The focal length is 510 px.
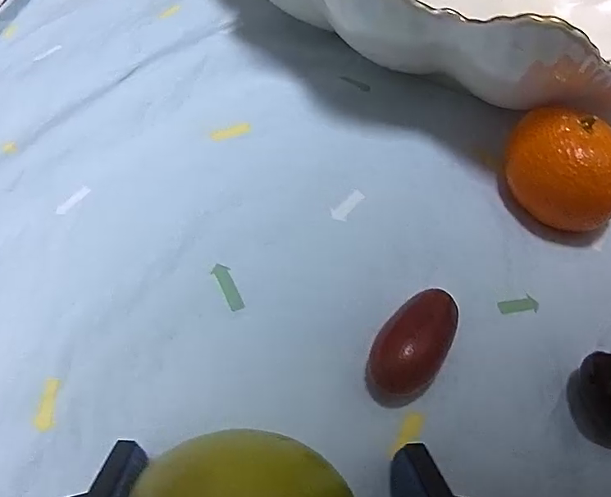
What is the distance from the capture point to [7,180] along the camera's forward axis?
17.1 centimetres

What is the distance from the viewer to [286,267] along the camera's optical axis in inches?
6.02

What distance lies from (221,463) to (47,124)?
17.1 cm

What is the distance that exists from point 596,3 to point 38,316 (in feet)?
1.167

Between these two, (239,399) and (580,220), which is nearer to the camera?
(239,399)

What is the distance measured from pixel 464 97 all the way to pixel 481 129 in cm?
2.1

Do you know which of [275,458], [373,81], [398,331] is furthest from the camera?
[373,81]

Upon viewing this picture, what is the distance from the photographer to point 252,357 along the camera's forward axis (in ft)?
0.444

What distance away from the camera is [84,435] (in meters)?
0.119

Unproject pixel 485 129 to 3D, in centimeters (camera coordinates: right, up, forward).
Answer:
(7.4, 5.0, 19.5)

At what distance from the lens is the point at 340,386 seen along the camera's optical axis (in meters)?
0.132

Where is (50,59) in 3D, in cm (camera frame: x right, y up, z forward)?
(-12.5, 10.0, 22.0)

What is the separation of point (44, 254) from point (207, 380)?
2.88 inches

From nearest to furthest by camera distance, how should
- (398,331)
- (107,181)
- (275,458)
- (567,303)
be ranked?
(275,458) → (398,331) → (567,303) → (107,181)

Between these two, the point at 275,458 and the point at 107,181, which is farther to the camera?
the point at 107,181

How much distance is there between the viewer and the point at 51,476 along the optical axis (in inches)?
4.38

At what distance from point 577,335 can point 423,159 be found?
8.3 cm

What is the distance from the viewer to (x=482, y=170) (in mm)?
181

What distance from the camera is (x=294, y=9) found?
194 mm

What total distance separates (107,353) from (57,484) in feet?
0.131

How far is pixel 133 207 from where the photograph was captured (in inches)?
6.48

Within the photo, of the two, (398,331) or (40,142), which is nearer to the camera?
(398,331)

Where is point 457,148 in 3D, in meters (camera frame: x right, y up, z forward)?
(0.059, 0.040, 0.187)
